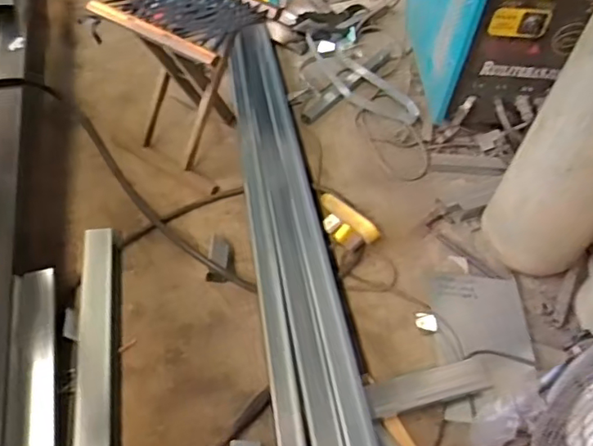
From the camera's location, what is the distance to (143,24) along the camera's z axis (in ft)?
3.74

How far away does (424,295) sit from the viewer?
129.2cm

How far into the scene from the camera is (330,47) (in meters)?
1.86

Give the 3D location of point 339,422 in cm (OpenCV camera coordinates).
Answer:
(7.1, 34.3, 101.5)

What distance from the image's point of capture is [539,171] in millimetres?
1112

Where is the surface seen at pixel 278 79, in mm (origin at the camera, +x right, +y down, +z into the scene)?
(-55, -430, 1654)

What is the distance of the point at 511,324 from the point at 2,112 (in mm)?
1326

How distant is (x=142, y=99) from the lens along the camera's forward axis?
1624 millimetres

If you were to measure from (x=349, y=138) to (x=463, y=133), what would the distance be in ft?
1.08

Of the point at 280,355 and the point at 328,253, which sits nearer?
the point at 280,355

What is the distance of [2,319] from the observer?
103.8 centimetres

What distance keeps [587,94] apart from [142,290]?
36.44 inches

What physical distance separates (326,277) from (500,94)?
70.4 cm

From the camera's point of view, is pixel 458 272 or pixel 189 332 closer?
pixel 189 332

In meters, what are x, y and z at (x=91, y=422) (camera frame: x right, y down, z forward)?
(-0.364, 0.351, 0.998)

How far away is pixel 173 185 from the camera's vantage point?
137.8 centimetres

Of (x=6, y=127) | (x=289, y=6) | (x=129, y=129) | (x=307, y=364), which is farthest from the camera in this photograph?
(x=289, y=6)

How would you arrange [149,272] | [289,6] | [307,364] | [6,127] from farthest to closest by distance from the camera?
[289,6] > [6,127] > [149,272] > [307,364]

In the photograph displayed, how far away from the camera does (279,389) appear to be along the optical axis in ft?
3.51

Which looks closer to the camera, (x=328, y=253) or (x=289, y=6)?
(x=328, y=253)

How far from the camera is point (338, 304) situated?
45.38 inches

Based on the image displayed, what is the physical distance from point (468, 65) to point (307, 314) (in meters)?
0.74

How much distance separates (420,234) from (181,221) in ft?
1.89
